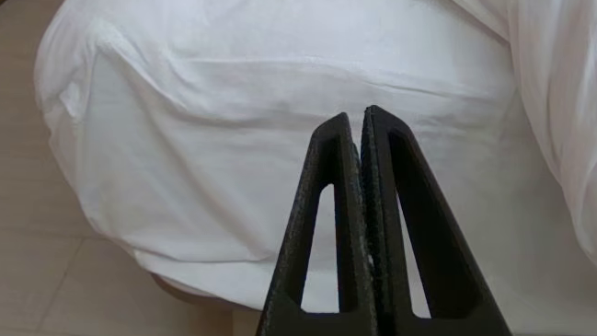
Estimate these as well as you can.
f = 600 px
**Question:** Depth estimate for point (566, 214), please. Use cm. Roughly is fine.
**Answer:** 52 centimeters

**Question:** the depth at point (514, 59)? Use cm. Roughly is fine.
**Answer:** 45 centimeters

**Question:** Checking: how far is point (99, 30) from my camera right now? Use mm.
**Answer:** 503 millimeters

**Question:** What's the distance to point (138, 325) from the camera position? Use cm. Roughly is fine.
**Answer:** 91 centimeters

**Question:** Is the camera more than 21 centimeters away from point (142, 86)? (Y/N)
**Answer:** Y

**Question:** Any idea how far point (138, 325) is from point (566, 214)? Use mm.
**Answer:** 642 millimeters

